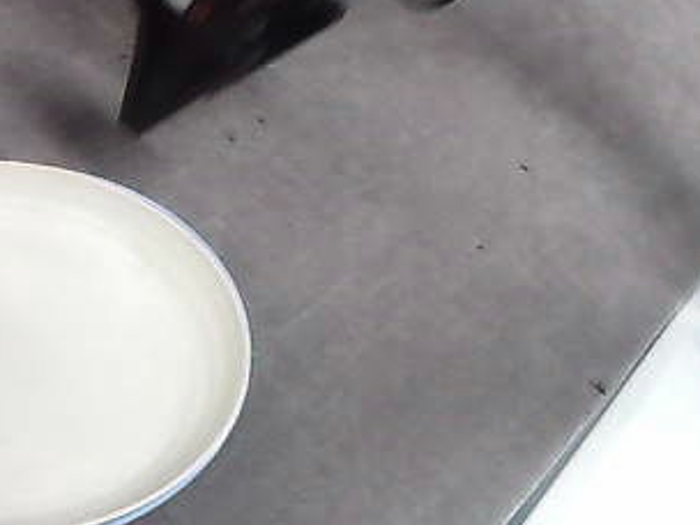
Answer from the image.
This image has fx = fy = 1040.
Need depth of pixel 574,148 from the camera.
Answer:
about 26.6 in
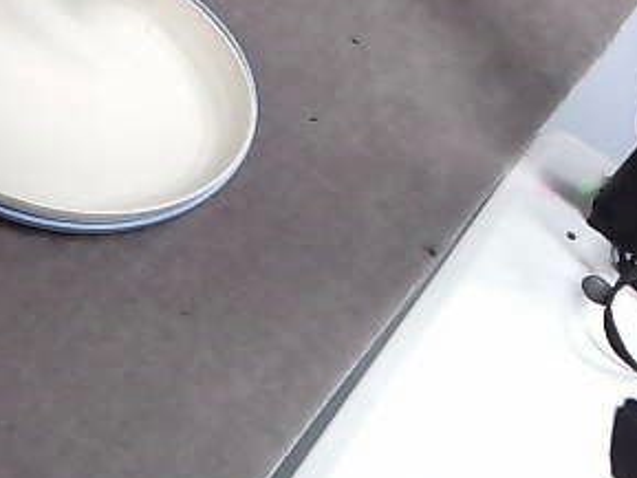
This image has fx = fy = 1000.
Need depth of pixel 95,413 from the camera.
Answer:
about 17.8 in
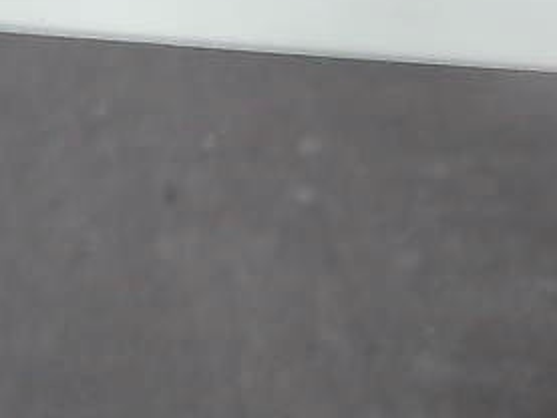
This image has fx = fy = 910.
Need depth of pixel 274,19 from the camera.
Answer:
about 29.6 in
